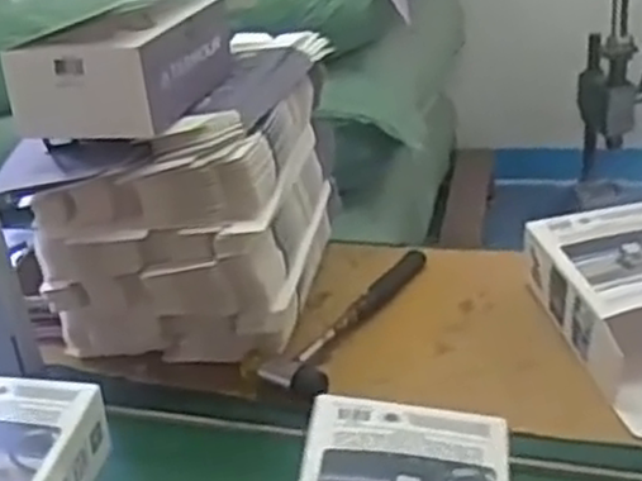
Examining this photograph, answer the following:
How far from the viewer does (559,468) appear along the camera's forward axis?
82.0cm

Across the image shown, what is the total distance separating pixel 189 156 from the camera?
87.5 centimetres

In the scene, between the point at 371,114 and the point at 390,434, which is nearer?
the point at 390,434

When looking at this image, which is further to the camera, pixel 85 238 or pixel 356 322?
pixel 356 322

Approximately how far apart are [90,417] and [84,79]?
0.315 meters

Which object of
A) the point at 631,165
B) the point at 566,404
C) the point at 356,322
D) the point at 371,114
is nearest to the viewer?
the point at 566,404

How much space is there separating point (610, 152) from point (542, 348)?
196.2 centimetres

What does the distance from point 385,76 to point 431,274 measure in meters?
0.815

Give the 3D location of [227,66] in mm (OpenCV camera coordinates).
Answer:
(-100, -187, 1008)

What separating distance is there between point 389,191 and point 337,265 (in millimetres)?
952

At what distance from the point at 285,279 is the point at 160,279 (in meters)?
0.128

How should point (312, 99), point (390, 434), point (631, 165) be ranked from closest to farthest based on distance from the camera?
point (390, 434) → point (312, 99) → point (631, 165)

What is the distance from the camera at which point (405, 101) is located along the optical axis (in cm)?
182.4

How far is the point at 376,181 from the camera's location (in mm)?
1900

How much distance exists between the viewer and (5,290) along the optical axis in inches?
35.78

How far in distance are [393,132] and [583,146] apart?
4.026ft

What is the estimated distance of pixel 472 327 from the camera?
3.196 feet

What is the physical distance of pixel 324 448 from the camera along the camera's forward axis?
0.653 meters

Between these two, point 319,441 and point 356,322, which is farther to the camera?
point 356,322

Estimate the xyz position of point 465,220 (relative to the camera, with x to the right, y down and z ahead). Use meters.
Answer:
(0.410, -0.056, 2.785)

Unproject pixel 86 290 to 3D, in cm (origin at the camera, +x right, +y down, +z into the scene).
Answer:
(-23.7, 5.1, 93.5)

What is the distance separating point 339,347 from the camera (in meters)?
0.953

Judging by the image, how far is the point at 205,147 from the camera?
87.5 cm
